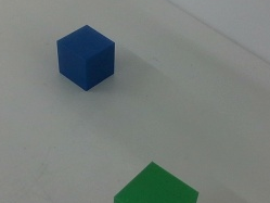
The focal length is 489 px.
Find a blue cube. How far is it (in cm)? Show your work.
Pixel: (85, 55)
Edges: (72, 33), (101, 81)
Span in pixels = √((101 − 72)² + (81 − 33)²) = 56 px
Actual span ≈ 6.9 cm
Depth = focal length × actual span ÷ span in pixels = 489 × 6.9 ÷ 56 = 60.3 cm
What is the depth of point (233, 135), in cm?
58.3
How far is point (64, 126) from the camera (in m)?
0.57
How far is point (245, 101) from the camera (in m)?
0.63
